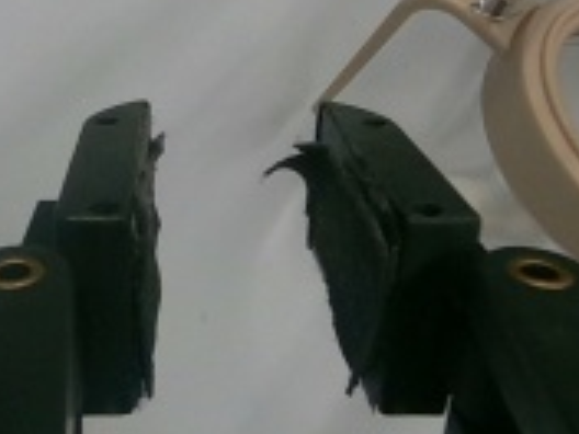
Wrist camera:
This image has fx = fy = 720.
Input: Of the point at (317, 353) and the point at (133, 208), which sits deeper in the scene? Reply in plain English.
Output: The point at (317, 353) is further.
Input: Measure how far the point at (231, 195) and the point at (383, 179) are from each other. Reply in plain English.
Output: I'd say 14.9 cm.
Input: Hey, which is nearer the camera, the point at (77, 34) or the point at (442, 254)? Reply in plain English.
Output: It looks like the point at (442, 254) is nearer.
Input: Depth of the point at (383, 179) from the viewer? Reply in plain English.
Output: Roughly 8.9 cm from the viewpoint.
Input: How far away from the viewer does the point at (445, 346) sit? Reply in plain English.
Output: Approximately 8.5 cm.
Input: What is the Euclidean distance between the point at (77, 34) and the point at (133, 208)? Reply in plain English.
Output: ~18.1 cm
